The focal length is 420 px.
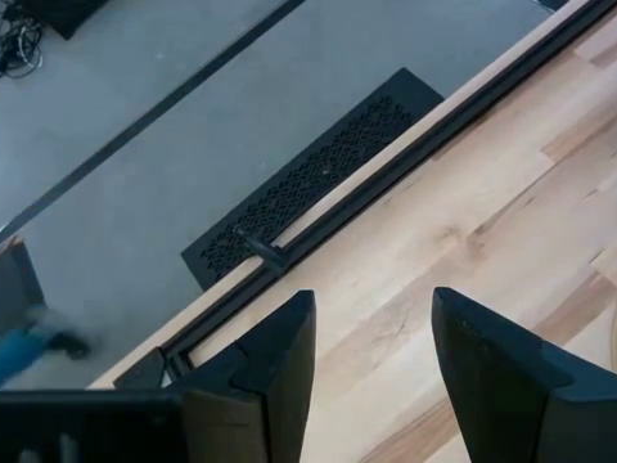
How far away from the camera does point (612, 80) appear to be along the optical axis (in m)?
0.428

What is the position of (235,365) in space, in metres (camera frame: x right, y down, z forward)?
(-0.011, 0.021, 0.066)

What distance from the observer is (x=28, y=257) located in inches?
71.43

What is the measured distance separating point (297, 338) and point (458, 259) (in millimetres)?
369

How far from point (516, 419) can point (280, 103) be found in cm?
171.1

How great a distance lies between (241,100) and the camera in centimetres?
175.6

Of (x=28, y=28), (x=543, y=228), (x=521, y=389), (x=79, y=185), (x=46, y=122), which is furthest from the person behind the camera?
(x=28, y=28)

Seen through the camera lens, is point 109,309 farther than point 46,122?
No

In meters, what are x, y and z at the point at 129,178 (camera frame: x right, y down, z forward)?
(-0.751, -0.224, 1.796)

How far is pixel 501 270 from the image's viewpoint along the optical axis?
395 millimetres

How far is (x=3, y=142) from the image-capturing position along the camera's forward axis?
2.154 meters

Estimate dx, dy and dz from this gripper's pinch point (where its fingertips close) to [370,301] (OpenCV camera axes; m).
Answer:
(0.047, 0.052, 0.316)

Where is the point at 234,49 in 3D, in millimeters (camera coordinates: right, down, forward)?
(-328, -814, 1888)

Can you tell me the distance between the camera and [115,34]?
7.195 ft

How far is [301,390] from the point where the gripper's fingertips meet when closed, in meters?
0.034

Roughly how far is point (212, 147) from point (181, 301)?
629 millimetres

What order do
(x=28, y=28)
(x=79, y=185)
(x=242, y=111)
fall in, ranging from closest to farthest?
1. (x=242, y=111)
2. (x=79, y=185)
3. (x=28, y=28)

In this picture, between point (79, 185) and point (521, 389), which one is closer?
point (521, 389)

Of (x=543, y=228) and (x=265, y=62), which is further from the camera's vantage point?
(x=265, y=62)

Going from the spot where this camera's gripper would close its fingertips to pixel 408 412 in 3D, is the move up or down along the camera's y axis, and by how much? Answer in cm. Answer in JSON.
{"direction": "down", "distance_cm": 14.7}

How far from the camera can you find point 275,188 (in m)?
0.842

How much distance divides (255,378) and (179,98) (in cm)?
199.7

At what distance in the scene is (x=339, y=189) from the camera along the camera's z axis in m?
0.476

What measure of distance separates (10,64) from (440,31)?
7.505 feet

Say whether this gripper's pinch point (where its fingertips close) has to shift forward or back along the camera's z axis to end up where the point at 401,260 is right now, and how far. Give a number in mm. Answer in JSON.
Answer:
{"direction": "forward", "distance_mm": 321}

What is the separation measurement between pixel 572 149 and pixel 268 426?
46.7cm

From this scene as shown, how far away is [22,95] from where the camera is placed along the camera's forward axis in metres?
2.242
